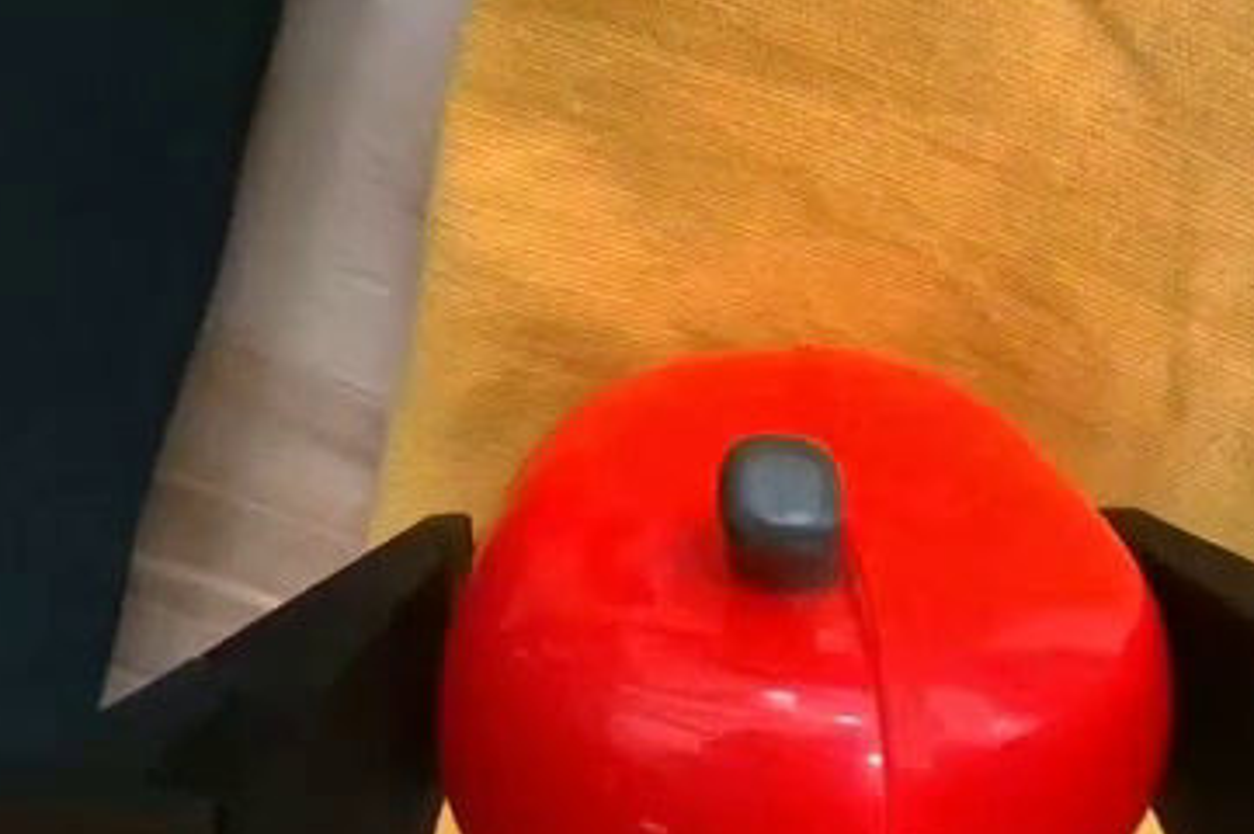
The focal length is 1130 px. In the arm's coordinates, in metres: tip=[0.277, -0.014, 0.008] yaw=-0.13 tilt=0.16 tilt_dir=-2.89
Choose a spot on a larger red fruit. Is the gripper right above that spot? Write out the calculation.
Larger red fruit: pixel (811, 679)
Going straight down, the gripper lands at: (796, 560)
Gap right in the image ≈ 0.002 m
Gap up in the image ≈ 0.012 m (measured parallel to the ground, though from here the point appears below the landing spot)
Image right, in the arm's axes = (cos(yaw), sin(yaw)) = (cos(-0.13), sin(-0.13)) = (0.992, -0.130)
Image up, in the arm's axes = (-sin(yaw), cos(yaw)) = (0.130, 0.992)
Move = gap right × image right + gap up × image up = 0.002 × (0.992, -0.130) + 0.012 × (0.130, 0.992) = (0.004, 0.012) m
Target = tip + move = (0.277, -0.014) + (0.004, 0.012) = (0.281, -0.002) m
Length of the move = √(0.004² + 0.012²) = 0.013 m
Lined up (within 0.02 m)? 0.013 < 0.02, so yes
